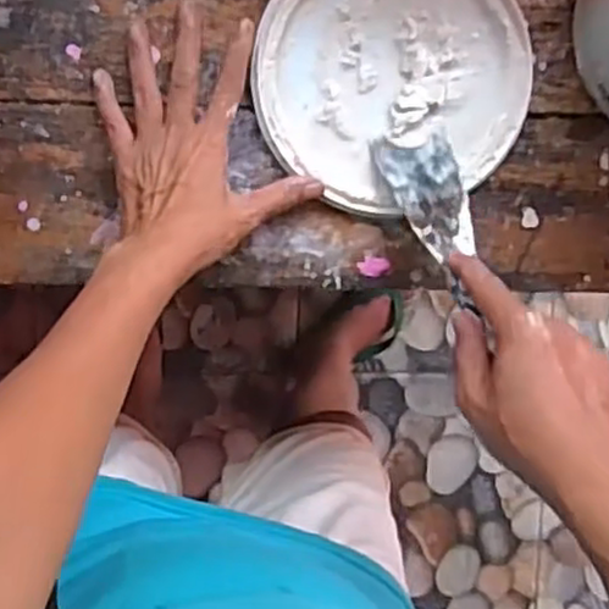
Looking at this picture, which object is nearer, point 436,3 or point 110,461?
point 436,3

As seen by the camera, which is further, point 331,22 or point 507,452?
point 331,22

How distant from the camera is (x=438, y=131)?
575mm

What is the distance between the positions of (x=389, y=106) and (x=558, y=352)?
0.651 ft

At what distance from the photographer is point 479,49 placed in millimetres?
570

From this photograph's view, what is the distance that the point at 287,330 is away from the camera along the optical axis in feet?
4.360

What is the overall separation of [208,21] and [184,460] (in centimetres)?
90.4

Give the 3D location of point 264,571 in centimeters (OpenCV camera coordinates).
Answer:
(-2.2, 13.4, 44.6)

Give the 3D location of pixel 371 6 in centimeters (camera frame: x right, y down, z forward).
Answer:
(4.3, -19.4, 55.6)

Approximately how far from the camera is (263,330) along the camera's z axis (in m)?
1.325

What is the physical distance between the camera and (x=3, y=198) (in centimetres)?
52.6

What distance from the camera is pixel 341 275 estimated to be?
1.911 ft

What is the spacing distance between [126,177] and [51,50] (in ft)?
0.315

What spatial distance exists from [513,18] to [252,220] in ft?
0.711

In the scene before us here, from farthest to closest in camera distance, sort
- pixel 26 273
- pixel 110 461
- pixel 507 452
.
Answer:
pixel 110 461 → pixel 26 273 → pixel 507 452

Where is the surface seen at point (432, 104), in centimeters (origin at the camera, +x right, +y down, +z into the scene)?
(8.1, -13.0, 56.3)

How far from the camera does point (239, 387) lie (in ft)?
4.355

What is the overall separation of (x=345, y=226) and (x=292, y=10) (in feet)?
0.476

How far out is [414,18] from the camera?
56.1cm

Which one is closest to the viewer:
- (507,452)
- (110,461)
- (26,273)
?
(507,452)

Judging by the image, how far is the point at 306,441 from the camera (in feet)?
2.657

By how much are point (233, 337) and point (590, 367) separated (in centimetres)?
90.0
